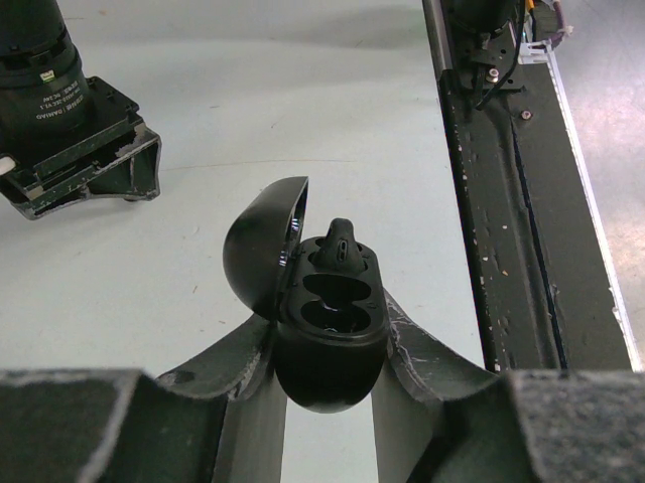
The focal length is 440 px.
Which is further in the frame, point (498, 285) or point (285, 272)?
point (498, 285)

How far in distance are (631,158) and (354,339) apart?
0.470 metres

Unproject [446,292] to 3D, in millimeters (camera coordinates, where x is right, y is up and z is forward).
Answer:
(110, -45, 380)

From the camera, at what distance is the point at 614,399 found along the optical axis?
0.031m

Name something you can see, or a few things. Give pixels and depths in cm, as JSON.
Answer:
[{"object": "black base rail", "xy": [503, 201], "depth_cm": 40.9}, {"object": "case lid", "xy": [261, 247], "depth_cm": 9.6}, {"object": "black charging case", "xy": [331, 356], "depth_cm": 8.9}]

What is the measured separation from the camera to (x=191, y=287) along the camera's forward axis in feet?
1.235

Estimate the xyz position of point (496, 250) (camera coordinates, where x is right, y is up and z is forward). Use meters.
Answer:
(0.160, -0.008, 0.392)

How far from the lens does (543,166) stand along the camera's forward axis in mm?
421

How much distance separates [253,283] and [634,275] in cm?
42.1

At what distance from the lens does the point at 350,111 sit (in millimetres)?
443

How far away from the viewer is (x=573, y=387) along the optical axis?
3.2cm

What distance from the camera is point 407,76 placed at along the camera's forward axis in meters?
0.460

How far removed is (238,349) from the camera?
9.0cm

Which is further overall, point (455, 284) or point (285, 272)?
point (455, 284)

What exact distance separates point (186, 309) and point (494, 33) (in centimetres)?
41.9

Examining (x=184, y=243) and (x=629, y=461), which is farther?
(x=184, y=243)

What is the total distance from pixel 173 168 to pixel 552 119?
38.5cm

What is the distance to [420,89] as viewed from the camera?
1.495 feet
